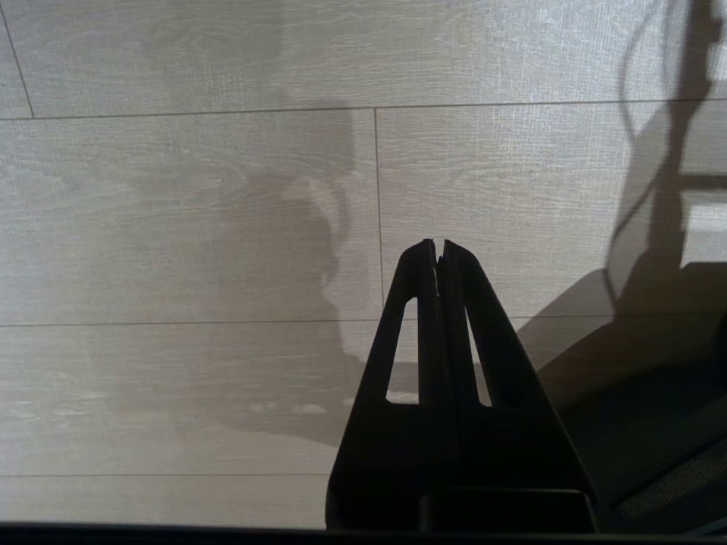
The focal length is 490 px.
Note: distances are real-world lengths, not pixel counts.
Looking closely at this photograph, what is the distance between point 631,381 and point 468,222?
0.791ft

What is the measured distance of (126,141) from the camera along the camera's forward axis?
43.2cm

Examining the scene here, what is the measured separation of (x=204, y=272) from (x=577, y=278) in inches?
13.78

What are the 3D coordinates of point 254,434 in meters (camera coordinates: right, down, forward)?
(-0.118, 0.177, 0.544)

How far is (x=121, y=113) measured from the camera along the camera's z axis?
423 millimetres

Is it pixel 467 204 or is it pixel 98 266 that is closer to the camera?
pixel 467 204

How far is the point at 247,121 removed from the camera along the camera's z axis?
1.368 ft

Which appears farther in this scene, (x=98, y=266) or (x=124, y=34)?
(x=98, y=266)

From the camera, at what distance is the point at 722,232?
16.53 inches

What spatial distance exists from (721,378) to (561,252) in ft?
0.676

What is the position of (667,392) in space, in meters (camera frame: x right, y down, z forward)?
(0.288, 0.114, 0.445)

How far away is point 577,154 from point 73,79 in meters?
0.421

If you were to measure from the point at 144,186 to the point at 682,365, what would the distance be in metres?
0.543

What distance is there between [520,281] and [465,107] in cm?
16.6

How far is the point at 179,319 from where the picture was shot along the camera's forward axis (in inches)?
19.53

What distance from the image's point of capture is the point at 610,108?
0.389 m

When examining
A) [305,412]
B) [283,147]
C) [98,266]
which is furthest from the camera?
[305,412]

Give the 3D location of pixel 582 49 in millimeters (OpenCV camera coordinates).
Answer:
(172, -174, 374)

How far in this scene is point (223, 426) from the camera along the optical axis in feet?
1.783

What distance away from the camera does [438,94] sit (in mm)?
396

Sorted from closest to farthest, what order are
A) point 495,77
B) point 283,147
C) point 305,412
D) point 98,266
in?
point 495,77 < point 283,147 < point 98,266 < point 305,412

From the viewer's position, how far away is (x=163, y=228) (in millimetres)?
461
